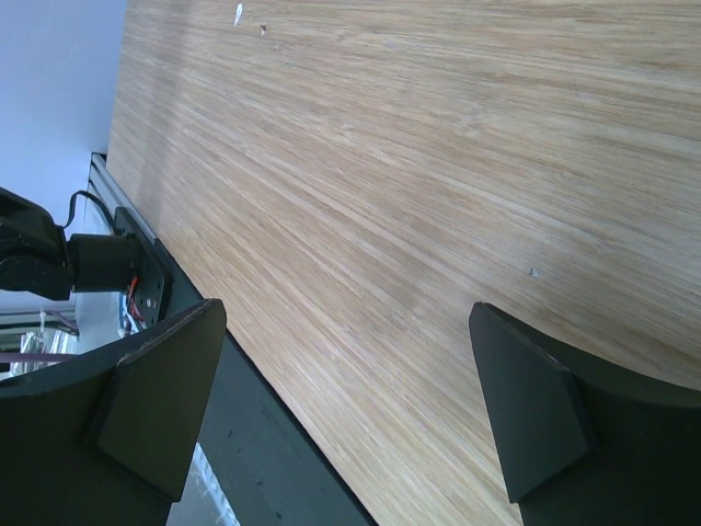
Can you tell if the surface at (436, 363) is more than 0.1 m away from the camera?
yes
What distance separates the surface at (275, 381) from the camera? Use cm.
28.0 cm
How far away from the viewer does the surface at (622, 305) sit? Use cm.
13.2 cm
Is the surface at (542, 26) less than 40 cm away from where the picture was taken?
yes
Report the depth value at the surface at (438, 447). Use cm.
18.4 cm
